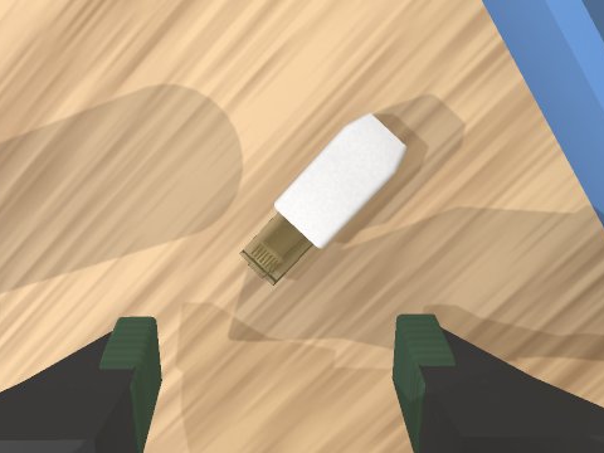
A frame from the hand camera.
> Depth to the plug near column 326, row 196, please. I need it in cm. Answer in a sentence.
Along the camera's viewing axis, the plug near column 326, row 196 is 15.0 cm out.
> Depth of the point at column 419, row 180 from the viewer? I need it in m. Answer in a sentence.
The distance between the lens and the point at column 419, row 180 is 0.161 m.
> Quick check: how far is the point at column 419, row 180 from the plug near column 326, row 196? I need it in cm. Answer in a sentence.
The straight-line distance between the point at column 419, row 180 and the plug near column 326, row 196 is 2.6 cm.
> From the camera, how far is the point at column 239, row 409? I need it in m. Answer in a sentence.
The distance from the camera to the point at column 239, row 409 is 0.174 m.
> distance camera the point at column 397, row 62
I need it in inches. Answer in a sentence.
The point at column 397, row 62 sits 6.2 in from the camera.
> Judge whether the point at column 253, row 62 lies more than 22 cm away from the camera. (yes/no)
no
